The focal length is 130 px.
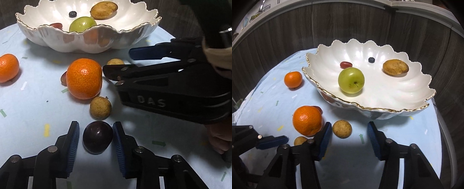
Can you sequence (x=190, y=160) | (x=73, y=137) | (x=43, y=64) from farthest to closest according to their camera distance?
(x=43, y=64), (x=190, y=160), (x=73, y=137)

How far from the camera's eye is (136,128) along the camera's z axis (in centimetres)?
13.2

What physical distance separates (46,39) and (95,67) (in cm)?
7.5

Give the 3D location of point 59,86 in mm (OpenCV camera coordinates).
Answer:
(-71, -10, 151)

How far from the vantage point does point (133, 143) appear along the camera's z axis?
0.09m

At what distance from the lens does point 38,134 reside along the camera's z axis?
4.32 inches

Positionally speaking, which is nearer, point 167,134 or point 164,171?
point 164,171

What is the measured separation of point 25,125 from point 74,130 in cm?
6.3

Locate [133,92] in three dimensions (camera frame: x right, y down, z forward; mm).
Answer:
(12, -1, 86)

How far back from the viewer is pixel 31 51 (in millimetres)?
189

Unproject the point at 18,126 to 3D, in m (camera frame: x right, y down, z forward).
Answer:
(-0.105, 0.036, 0.108)

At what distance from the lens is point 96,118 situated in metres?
0.13

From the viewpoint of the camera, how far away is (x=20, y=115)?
0.382 feet

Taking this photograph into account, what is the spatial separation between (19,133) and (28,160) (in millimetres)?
64

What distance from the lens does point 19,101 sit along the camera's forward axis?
4.99 inches

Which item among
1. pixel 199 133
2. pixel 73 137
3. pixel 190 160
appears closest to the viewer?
pixel 73 137

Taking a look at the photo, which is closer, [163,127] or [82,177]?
[82,177]

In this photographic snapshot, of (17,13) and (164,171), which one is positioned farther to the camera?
(17,13)

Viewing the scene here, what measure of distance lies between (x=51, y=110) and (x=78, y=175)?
0.08m

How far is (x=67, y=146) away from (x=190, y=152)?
13.2 cm

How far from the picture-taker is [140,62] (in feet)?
0.66

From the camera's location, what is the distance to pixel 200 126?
0.14 meters

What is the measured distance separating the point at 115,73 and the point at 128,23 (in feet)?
0.68
